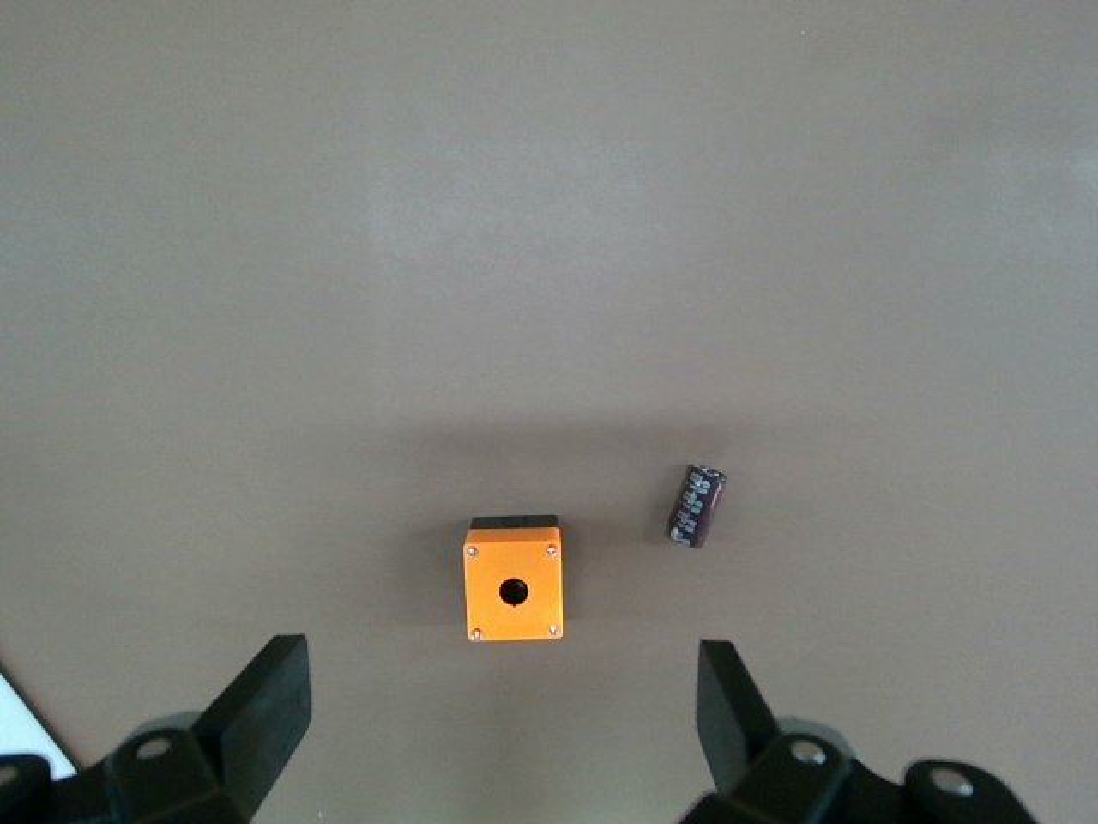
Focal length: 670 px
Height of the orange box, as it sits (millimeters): 60
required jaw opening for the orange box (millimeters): 71
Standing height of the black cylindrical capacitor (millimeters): 27
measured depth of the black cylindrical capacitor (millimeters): 527
